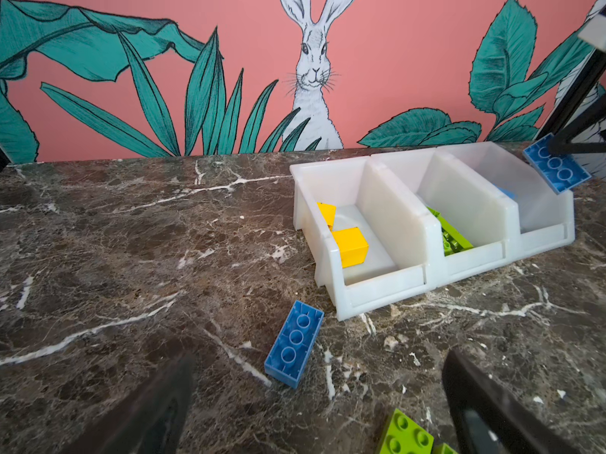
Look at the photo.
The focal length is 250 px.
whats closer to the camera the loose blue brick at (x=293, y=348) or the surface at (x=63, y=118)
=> The loose blue brick at (x=293, y=348).
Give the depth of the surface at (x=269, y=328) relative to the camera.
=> 0.268 m.
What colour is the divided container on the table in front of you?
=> White
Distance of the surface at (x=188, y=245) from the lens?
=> 0.335 m.
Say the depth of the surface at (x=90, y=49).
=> 0.382 m.
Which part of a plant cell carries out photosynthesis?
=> The chloroplast
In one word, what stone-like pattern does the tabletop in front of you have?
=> Marbled
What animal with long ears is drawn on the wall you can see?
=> A rabbit
